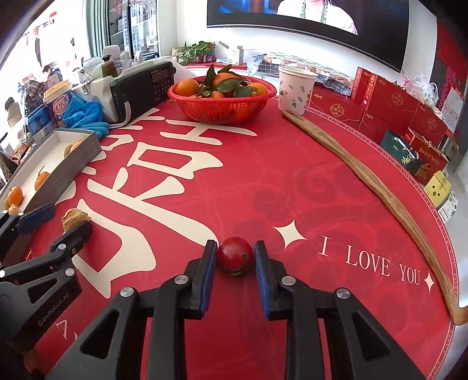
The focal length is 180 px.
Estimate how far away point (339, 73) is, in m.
1.089
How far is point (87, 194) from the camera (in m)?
0.160
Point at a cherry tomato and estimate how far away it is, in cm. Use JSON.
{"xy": [235, 256], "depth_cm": 10.9}
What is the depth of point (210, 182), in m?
0.175
